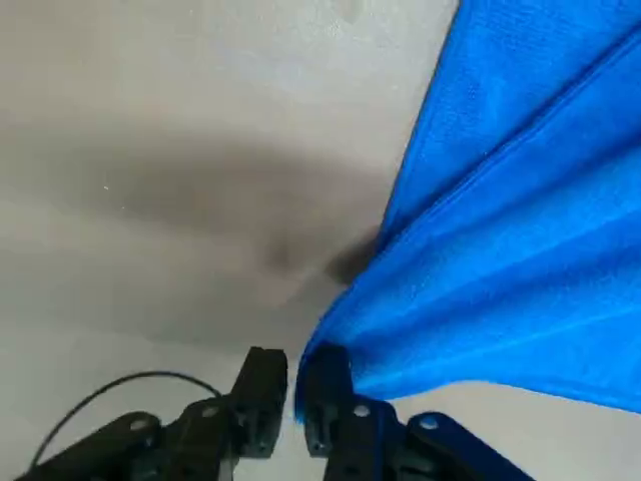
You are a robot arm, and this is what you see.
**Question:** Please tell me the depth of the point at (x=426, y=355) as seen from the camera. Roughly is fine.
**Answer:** 19 centimeters.

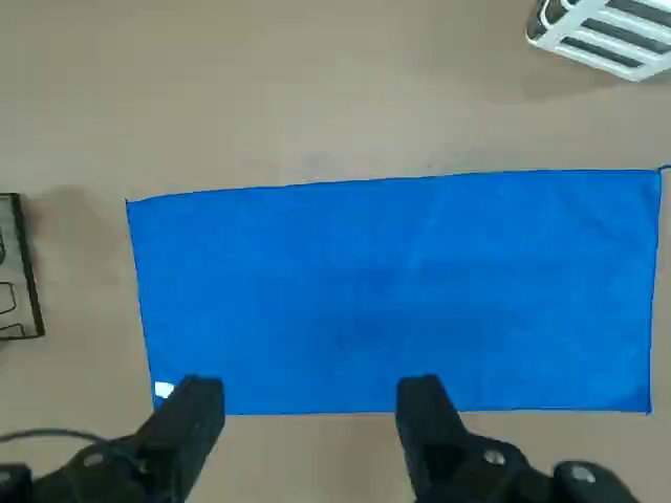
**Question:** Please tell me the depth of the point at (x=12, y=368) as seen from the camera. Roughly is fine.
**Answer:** 66 centimeters.

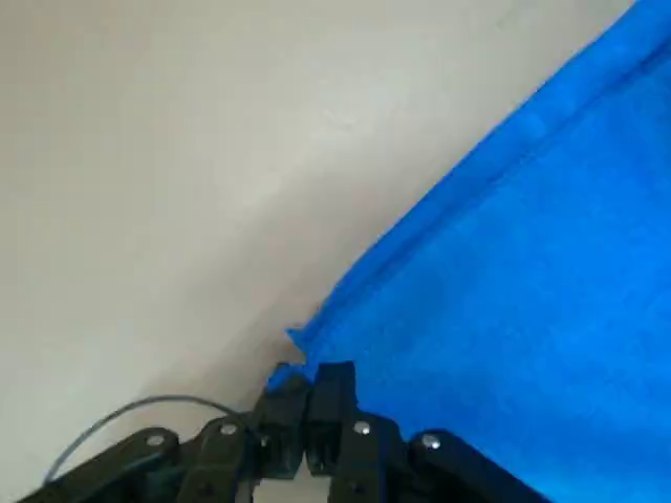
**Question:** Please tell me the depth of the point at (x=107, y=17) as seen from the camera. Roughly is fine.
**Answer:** 21 centimeters.

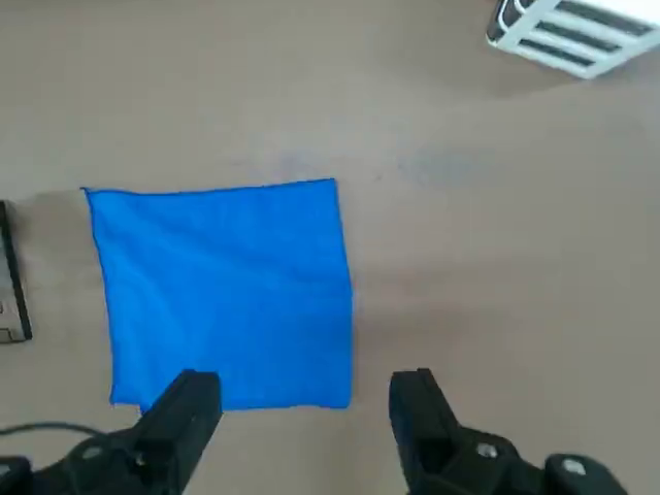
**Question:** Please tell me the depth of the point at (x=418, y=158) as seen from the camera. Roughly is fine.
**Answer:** 58 centimeters.

